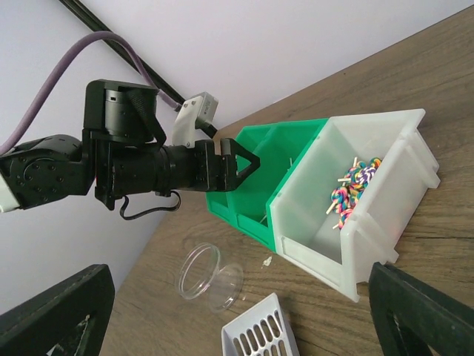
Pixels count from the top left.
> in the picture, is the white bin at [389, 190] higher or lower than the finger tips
higher
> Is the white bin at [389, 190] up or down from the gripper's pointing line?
down
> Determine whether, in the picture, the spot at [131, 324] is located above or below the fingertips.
below
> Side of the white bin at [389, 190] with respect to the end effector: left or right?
right
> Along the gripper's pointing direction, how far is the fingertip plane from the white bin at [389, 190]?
16.1 centimeters
